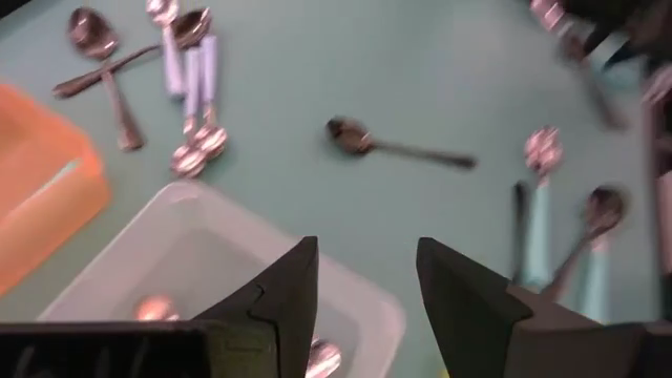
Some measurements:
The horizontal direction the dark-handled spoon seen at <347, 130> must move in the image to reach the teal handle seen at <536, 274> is right.
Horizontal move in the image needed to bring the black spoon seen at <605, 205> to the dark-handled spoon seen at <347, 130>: left.
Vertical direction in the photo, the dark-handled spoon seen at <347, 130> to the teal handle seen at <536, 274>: down.
